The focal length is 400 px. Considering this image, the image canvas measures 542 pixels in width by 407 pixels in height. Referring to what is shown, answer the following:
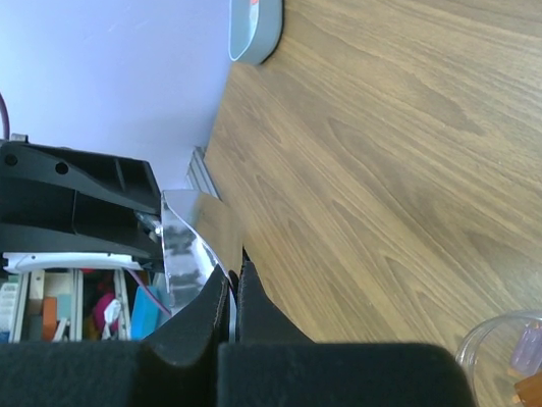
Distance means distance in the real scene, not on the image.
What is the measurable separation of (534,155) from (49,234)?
0.326 metres

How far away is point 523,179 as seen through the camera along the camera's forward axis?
0.875ft

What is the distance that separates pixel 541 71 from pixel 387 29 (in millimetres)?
164

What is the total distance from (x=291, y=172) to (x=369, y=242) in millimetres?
170

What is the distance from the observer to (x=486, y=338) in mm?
276

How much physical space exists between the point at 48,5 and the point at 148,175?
530 mm

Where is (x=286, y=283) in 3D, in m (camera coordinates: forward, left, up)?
(0.507, -0.020, -0.101)

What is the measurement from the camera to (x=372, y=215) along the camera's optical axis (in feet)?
1.263

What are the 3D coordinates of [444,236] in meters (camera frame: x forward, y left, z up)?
(0.314, -0.134, -0.025)

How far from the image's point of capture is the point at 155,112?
807 millimetres

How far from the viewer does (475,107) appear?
0.302 m

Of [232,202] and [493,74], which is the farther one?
[232,202]

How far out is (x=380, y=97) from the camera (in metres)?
0.391

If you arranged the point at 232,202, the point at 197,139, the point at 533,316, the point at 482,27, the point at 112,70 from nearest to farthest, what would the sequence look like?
the point at 533,316 → the point at 482,27 → the point at 232,202 → the point at 112,70 → the point at 197,139

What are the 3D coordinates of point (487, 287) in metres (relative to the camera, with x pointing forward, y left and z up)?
(0.280, -0.150, -0.058)

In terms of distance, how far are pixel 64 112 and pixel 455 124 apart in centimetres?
69.4

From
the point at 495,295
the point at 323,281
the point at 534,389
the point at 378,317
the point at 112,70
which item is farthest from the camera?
the point at 112,70

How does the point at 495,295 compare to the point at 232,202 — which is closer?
the point at 495,295

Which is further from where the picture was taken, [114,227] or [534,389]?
[114,227]

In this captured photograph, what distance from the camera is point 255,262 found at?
59.1cm

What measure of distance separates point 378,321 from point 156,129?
2.069 feet

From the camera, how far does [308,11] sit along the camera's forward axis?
52.2 cm

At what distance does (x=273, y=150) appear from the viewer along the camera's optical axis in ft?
1.880
